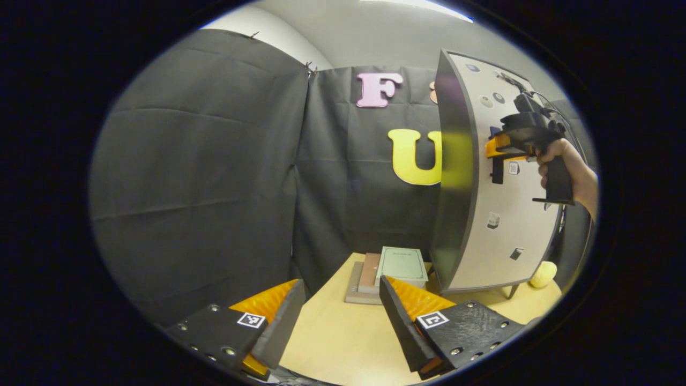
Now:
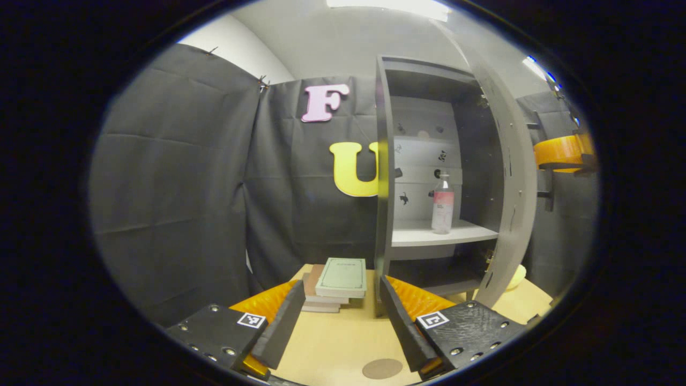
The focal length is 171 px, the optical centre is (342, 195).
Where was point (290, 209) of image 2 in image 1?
[344, 194]
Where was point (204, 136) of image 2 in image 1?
[255, 119]
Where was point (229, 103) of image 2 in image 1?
[278, 88]
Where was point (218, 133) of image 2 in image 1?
[269, 116]
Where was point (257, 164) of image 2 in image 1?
[311, 148]
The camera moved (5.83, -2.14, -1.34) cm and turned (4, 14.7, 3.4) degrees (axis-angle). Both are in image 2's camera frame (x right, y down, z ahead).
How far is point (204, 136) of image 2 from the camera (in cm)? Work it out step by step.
Same point in image 1: (255, 119)
Lens distortion: too large to triangulate
Estimated depth ≈ 58.4 cm
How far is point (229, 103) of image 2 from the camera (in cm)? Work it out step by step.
Same point in image 1: (278, 88)
Lens distortion: too large to triangulate
Estimated depth ≈ 67.7 cm
